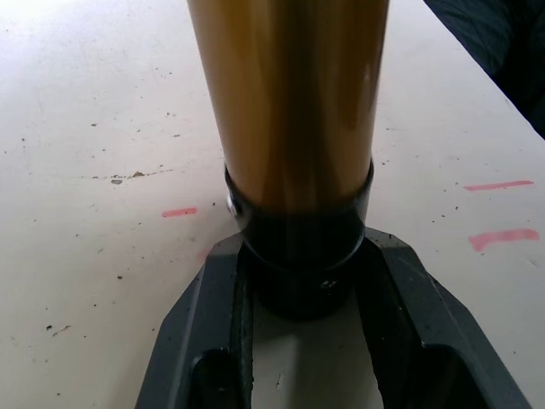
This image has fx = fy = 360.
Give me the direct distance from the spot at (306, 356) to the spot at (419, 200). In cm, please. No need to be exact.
6

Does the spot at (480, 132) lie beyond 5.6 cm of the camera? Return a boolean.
True

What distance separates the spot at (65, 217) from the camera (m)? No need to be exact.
0.12

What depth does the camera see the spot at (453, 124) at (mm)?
143

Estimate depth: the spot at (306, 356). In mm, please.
86

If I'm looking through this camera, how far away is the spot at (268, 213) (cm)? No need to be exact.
7

